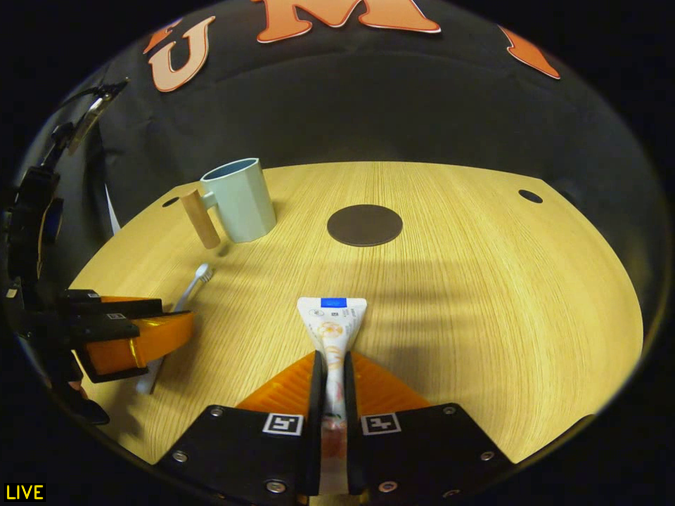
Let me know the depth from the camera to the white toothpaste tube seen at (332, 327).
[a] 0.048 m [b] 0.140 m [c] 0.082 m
[b]
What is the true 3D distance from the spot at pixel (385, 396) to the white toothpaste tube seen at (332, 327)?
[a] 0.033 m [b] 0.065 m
[b]
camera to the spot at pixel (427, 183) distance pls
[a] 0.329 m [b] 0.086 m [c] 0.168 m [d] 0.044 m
[a]
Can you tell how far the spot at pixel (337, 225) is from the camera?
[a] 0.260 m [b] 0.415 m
[a]
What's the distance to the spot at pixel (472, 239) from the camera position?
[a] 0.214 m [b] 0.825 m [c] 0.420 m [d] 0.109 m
[a]
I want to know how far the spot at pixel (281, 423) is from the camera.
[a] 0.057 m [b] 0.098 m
[a]
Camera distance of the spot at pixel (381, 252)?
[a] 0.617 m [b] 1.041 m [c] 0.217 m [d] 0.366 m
[c]
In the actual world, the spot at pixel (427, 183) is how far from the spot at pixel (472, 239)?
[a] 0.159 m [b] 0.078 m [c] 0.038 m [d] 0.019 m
[a]
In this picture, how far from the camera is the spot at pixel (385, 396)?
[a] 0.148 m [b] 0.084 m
[b]
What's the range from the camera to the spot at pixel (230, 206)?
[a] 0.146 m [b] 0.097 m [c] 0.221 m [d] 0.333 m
[c]
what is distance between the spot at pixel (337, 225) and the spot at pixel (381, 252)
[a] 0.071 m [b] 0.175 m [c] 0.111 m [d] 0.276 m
[a]
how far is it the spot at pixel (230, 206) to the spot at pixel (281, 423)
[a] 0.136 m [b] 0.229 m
[b]
